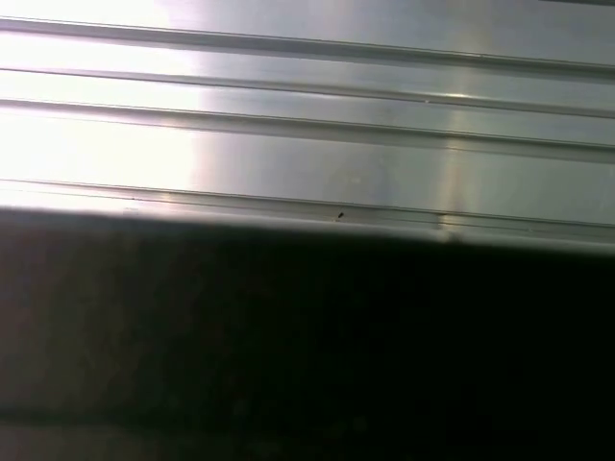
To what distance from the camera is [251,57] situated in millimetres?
182

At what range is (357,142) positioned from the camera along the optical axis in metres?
0.186

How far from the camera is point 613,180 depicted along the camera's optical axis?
17.9 cm

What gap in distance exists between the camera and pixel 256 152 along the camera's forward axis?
18.7 cm

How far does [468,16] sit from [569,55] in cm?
5.2

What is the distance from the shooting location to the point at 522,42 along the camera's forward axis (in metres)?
0.182

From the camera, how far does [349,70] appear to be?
182 millimetres

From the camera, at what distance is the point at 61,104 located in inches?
7.33

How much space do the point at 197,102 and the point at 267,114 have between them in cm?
3.5

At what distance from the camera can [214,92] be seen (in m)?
0.185

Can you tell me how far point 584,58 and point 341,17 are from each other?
0.119 m

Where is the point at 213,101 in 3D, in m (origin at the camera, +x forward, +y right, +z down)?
(0.186, -0.045, -0.066)

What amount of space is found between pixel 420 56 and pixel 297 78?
60 mm

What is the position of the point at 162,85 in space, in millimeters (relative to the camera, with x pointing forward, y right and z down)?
(185, -70, -73)

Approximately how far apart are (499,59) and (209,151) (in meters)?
0.148

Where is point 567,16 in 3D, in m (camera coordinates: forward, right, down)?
(0.182, 0.126, -0.106)

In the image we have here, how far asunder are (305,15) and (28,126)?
14.7 cm

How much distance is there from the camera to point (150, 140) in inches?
7.33
